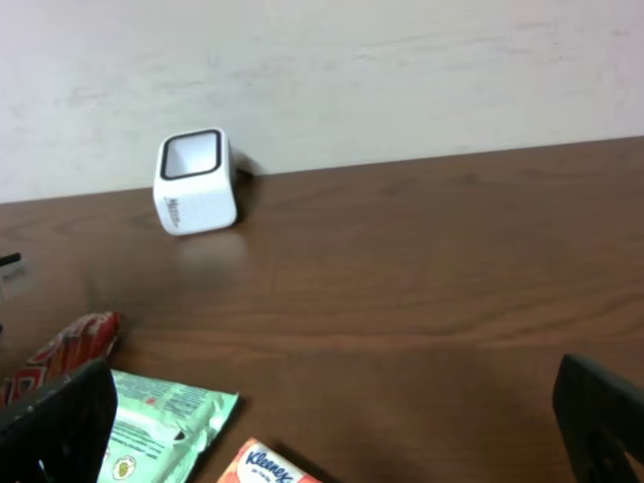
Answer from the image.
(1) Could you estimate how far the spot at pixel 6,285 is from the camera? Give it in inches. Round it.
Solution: 11in
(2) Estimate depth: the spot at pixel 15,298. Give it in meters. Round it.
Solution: 0.45m
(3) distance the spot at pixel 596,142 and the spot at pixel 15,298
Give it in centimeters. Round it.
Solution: 69cm
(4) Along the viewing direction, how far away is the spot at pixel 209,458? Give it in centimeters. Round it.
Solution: 26cm
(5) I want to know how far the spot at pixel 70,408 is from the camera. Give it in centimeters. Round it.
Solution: 8cm
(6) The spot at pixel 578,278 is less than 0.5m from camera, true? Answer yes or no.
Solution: Yes
